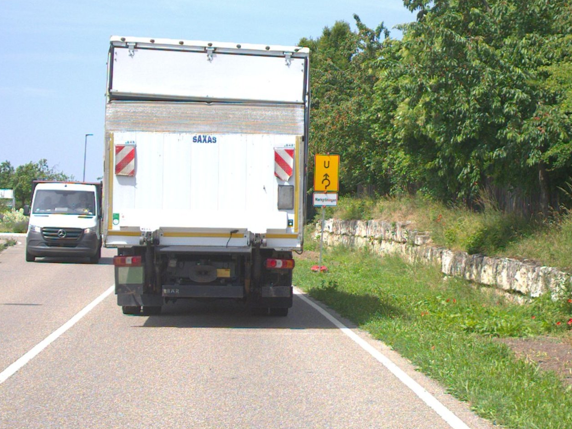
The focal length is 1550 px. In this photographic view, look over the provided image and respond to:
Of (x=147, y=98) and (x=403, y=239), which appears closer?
(x=147, y=98)

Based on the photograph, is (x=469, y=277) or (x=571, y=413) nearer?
(x=571, y=413)

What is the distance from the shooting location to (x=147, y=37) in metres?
19.1

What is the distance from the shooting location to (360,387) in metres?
13.4

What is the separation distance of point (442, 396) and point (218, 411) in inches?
87.3

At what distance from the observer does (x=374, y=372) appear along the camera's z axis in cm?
1491

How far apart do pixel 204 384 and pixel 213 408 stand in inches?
63.6

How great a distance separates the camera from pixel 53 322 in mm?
20313

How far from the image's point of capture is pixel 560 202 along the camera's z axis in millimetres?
29487

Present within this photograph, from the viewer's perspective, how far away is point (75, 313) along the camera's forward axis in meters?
22.3

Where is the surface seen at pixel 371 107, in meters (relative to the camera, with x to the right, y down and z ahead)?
(2.81, -3.51, 51.21)

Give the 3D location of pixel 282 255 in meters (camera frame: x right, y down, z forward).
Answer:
(-0.05, 0.57, 21.58)

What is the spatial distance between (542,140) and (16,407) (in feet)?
54.1

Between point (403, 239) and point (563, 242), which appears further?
point (403, 239)

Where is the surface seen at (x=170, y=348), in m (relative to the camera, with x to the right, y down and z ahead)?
(-1.27, 1.47, 17.13)

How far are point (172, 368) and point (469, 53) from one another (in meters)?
14.5

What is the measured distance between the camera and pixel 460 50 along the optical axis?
2800cm

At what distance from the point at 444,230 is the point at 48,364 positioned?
79.4 feet

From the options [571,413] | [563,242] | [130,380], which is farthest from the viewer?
[563,242]

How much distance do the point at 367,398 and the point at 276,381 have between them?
56.8 inches

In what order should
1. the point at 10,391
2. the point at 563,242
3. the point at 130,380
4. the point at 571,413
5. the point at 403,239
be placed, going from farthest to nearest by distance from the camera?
the point at 403,239, the point at 563,242, the point at 130,380, the point at 10,391, the point at 571,413

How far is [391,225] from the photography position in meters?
45.6

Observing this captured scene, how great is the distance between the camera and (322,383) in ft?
45.1
